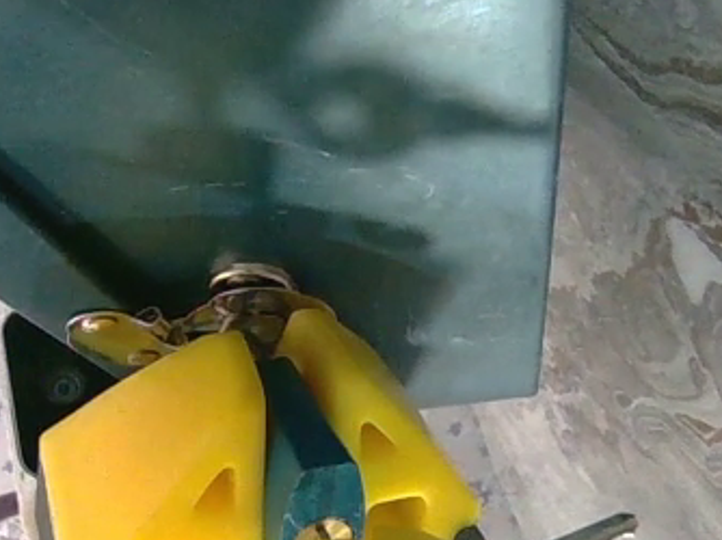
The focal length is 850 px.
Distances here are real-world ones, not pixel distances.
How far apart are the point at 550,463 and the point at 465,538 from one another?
315mm

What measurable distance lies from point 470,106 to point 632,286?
0.402ft

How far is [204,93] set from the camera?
0.095 m

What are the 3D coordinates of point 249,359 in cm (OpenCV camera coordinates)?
(-1.5, 1.2, 11.2)

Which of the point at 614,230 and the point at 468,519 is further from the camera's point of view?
the point at 614,230

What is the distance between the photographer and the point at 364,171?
11.0 cm

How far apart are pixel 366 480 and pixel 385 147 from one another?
0.144 ft

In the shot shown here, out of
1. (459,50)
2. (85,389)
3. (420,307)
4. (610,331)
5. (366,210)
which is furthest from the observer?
(610,331)

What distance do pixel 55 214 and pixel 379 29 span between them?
0.169 feet

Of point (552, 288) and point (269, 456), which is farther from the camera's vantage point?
point (552, 288)

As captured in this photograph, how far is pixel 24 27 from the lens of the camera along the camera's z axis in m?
0.085

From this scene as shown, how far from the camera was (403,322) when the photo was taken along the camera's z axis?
14.8cm

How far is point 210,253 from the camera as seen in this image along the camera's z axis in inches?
4.86

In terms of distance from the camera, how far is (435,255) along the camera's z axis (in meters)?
0.131

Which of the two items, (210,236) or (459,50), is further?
(210,236)

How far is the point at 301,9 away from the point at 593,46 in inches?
4.18

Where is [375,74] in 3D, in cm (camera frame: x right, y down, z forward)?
(0.2, -2.2, 9.5)

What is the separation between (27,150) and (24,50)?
0.016 metres

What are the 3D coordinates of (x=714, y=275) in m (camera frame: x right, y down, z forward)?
(0.068, 0.001, 0.162)

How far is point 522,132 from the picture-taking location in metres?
0.106

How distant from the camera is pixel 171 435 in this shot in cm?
10.9

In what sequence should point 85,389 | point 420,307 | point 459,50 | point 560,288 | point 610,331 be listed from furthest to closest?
point 560,288
point 610,331
point 85,389
point 420,307
point 459,50

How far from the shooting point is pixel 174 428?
11.0 cm
